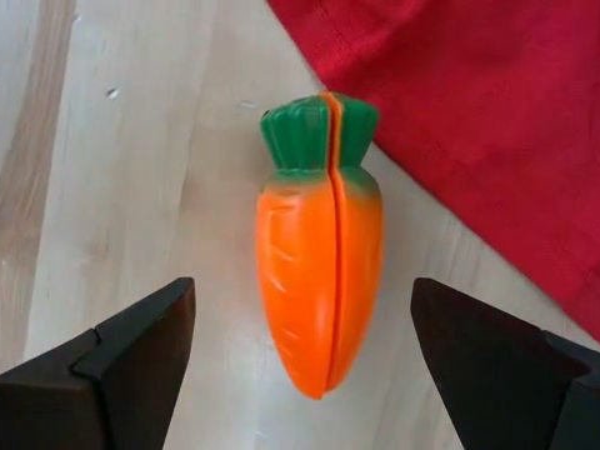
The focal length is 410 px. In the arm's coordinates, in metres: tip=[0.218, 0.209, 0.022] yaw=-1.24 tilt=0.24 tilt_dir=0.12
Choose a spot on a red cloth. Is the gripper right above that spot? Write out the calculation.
Red cloth: at (518, 88)
Spot straight below the gripper: (311, 298)
Error right in the picture ≈ 0.076 m
Error up in the picture ≈ 0.064 m
Picture right, in the arm's axes = (cos(yaw), sin(yaw)) = (cos(-1.24), sin(-1.24)) = (0.325, -0.946)
Picture up, in the arm's axes = (-sin(yaw), cos(yaw)) = (0.946, 0.325)
Move = error right × picture right + error up × picture up = 0.076 × (0.325, -0.946) + 0.064 × (0.946, 0.325) = (0.085, -0.051) m
Goal = tip + move = (0.218, 0.209) + (0.085, -0.051) = (0.303, 0.158) m
Distance to move = √(0.085² + (-0.051)²) = 0.099 m
Lined up (within 0.02 m)? 0.099 ≥ 0.02, so no
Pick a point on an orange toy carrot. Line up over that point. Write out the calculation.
Orange toy carrot: at (320, 206)
Spot straight below the gripper: (311, 298)
Error right in the picture ≈ 0.002 m
Error up in the picture ≈ 0.026 m
Picture right, in the arm's axes = (cos(yaw), sin(yaw)) = (cos(-1.24), sin(-1.24)) = (0.325, -0.946)
Picture up, in the arm's axes = (-sin(yaw), cos(yaw)) = (0.946, 0.325)
Move = error right × picture right + error up × picture up = 0.002 × (0.325, -0.946) + 0.026 × (0.946, 0.325) = (0.025, 0.007) m
Goal = tip + move = (0.218, 0.209) + (0.025, 0.007) = (0.243, 0.216) m
Distance to move = √(0.025² + 0.007²) = 0.026 m
Lined up already (within 0.02 m)? 0.026 ≥ 0.02, so no
